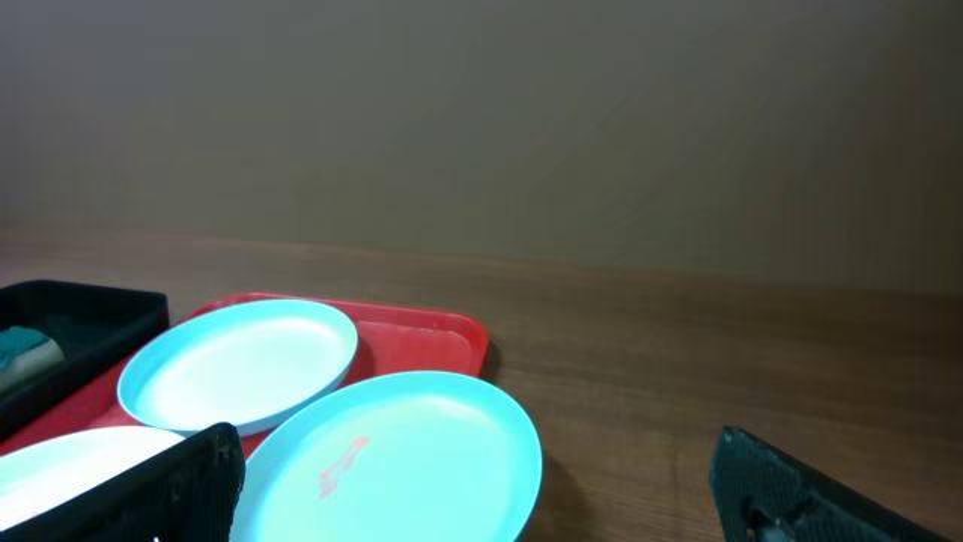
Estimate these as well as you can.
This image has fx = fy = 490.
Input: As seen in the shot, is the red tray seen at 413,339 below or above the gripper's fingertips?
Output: Above
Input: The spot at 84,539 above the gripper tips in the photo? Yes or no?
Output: No
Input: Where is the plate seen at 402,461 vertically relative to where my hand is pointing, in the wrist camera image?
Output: Down by 6.9 in
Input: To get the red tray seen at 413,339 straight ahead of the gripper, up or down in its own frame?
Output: Down
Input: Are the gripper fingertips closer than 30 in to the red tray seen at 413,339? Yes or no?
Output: Yes
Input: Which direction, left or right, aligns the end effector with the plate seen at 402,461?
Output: Left
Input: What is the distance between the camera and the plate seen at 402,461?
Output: 12.5 in
